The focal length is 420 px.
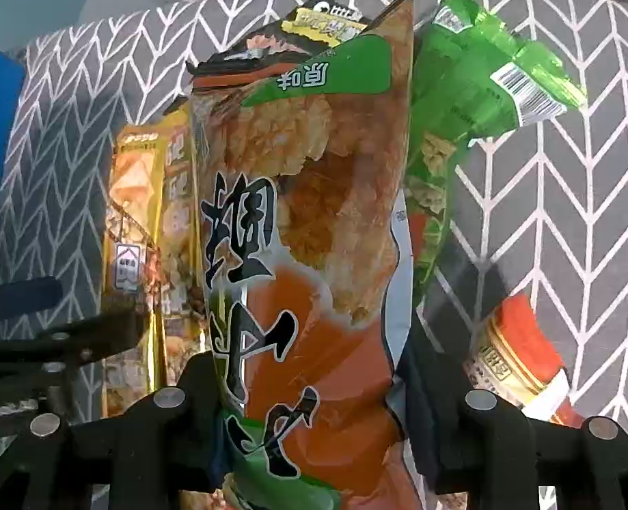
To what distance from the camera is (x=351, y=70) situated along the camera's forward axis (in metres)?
0.07

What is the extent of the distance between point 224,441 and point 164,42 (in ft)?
0.89

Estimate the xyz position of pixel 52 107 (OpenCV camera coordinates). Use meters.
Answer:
(-0.217, -0.116, 0.283)

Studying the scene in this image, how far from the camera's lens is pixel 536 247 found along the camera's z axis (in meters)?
0.18

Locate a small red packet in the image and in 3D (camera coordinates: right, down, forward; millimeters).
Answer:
(520, 354), at (73, 37, 136)

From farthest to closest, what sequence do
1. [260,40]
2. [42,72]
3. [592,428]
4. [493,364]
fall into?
1. [42,72]
2. [260,40]
3. [493,364]
4. [592,428]

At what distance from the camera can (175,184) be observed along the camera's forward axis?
0.561 feet

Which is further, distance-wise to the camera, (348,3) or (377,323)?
(348,3)

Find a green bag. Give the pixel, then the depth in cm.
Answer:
[479, 95], 14.2 cm

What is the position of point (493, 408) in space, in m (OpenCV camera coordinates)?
(0.034, 0.031, 0.073)

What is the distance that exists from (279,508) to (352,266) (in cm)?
5.5

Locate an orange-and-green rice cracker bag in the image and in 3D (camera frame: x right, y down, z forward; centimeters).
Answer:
(301, 252), at (-0.2, 0.0, 7.4)

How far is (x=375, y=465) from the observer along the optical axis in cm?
8.0

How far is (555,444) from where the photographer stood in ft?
0.22

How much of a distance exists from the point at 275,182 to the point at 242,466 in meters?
0.06

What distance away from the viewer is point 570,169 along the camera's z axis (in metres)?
0.18

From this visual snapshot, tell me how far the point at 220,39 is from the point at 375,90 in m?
0.21

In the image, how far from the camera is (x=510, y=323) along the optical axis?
0.464 feet

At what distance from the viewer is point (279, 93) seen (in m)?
0.08

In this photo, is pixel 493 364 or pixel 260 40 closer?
pixel 493 364
